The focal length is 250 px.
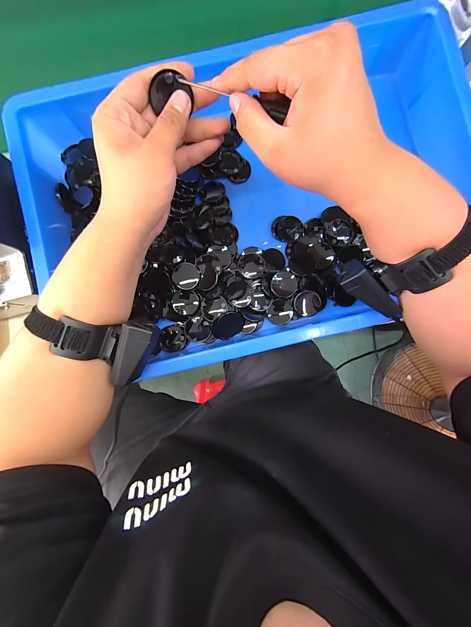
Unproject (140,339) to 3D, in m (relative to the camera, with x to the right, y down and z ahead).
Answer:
(-0.092, 0.026, 0.246)

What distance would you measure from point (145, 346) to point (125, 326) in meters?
0.026

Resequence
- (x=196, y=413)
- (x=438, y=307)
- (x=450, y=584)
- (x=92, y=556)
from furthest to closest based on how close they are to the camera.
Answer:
(x=196, y=413), (x=438, y=307), (x=92, y=556), (x=450, y=584)

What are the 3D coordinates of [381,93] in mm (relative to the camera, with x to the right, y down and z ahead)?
(233, -351, 402)

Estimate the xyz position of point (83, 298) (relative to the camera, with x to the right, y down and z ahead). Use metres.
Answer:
(-0.135, -0.013, 0.223)

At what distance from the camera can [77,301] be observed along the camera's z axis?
0.223 metres

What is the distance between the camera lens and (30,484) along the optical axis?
0.732 feet

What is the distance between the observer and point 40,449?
234 millimetres

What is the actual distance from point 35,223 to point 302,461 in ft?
1.307

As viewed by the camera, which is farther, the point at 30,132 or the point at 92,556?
the point at 30,132

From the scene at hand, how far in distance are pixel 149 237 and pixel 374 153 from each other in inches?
8.06

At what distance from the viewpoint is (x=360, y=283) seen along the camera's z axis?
0.849ft

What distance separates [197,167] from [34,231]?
0.229 meters

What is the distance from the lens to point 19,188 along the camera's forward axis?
308 millimetres

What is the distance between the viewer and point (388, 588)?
0.480ft

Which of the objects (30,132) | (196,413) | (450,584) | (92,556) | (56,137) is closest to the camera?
(450,584)

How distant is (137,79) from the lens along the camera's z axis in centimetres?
20.8

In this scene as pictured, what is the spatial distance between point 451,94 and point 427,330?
315 millimetres

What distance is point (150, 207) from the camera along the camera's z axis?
0.732ft

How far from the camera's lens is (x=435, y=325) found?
251 millimetres

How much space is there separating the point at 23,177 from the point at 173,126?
226 mm

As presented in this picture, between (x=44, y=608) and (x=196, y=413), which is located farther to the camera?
(x=196, y=413)

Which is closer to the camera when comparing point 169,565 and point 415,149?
point 169,565
